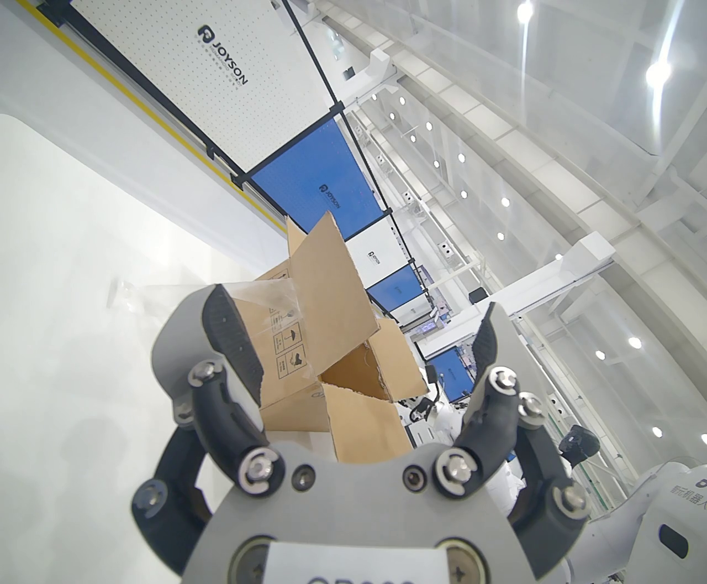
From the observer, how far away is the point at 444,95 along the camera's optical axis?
9.366 meters

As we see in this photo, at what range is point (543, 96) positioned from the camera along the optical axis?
7.217 metres

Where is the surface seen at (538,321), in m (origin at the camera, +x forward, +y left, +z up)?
(8.857, -6.097, -0.993)

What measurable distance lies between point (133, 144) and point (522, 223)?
9692mm

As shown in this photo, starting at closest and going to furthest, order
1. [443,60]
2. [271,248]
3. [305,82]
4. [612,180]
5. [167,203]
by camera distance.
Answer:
[167,203] → [305,82] → [271,248] → [612,180] → [443,60]

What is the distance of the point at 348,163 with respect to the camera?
2.716m

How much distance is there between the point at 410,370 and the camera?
0.696 m

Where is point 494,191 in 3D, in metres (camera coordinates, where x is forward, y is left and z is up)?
(9.015, -4.652, 3.500)

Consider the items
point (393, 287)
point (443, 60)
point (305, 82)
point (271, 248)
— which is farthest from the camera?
point (443, 60)

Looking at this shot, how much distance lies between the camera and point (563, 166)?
24.360ft

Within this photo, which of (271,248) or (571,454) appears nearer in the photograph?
(571,454)

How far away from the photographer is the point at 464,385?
748.4 centimetres

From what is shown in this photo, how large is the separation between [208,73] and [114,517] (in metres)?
2.426

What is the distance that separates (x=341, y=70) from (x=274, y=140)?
1033.0 cm

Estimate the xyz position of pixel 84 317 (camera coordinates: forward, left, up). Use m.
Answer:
(0.279, 0.311, -0.028)

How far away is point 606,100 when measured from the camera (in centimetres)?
589.8

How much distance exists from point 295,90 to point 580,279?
26.496 feet

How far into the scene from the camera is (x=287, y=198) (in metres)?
2.812

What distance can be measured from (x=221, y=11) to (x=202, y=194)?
112.4cm

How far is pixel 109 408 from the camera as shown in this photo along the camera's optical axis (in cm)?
25.9

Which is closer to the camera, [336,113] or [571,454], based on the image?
[571,454]

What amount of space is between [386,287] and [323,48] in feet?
33.602

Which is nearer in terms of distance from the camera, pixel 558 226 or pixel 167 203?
pixel 167 203
